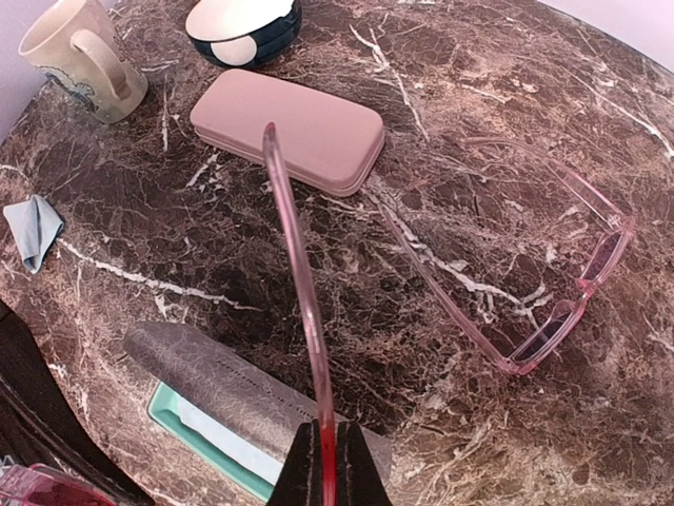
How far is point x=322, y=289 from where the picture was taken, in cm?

The camera is 25.4 centimeters from point x=322, y=289.

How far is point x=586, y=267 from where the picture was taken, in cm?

The camera is 22.8 centimeters from point x=586, y=267.

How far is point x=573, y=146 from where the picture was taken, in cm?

The camera is 25.8 centimeters from point x=573, y=146.

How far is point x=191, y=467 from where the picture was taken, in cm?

The camera is 22.7 centimeters from point x=191, y=467.

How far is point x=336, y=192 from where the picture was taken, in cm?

The camera is 26.2 centimeters from point x=336, y=192.

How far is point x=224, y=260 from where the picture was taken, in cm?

The camera is 27.2 centimeters from point x=224, y=260.

